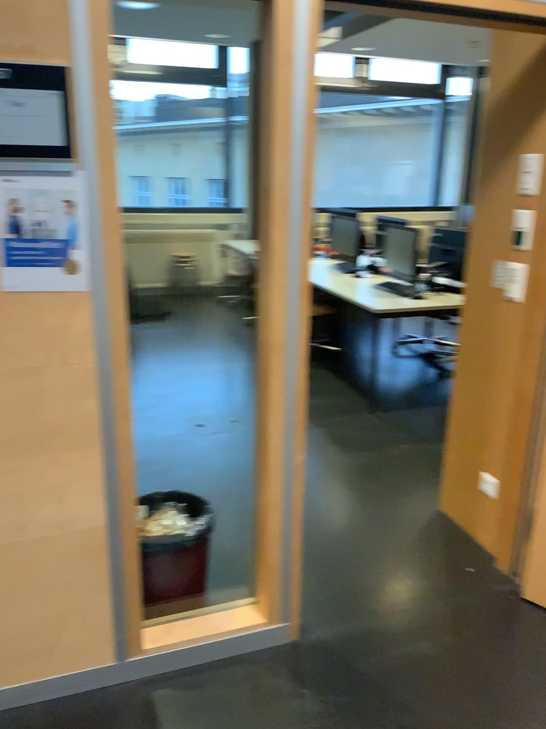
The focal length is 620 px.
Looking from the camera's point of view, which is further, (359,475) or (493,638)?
(359,475)

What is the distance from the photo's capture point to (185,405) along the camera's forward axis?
13.9 ft

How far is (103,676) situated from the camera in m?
1.95

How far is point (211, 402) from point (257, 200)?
266 centimetres

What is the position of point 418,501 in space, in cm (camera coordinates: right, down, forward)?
(72, 68, 310)

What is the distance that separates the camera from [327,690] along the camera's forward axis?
1.95 meters

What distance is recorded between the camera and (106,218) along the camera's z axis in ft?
5.18

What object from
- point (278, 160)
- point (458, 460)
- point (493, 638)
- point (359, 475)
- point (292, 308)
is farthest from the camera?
point (359, 475)

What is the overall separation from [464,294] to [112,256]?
5.39 feet

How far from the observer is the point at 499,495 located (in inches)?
98.7

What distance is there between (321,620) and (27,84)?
1933 millimetres

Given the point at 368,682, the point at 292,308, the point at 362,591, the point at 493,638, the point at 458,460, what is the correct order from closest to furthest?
the point at 292,308, the point at 368,682, the point at 493,638, the point at 362,591, the point at 458,460

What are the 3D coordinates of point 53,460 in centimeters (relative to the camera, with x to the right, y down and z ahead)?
(-60, 26, 171)

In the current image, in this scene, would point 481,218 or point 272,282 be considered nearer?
point 272,282

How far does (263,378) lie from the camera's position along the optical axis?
1.91 m

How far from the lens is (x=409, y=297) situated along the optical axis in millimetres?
4400

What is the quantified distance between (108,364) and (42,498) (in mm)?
425

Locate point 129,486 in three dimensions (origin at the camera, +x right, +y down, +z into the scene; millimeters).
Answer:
(-427, 364, 1851)

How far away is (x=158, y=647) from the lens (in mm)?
2030

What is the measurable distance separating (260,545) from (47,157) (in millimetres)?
1336

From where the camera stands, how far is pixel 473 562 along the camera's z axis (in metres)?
2.60

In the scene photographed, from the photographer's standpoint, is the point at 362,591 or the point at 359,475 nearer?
the point at 362,591

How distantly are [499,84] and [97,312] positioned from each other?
1.78m
